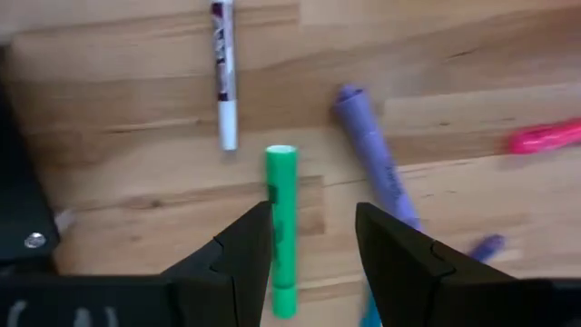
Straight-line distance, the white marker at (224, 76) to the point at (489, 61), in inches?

6.2 inches

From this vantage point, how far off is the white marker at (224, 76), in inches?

6.2 inches

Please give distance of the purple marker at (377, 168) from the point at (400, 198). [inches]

1.1 inches

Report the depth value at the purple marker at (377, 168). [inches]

7.0 inches

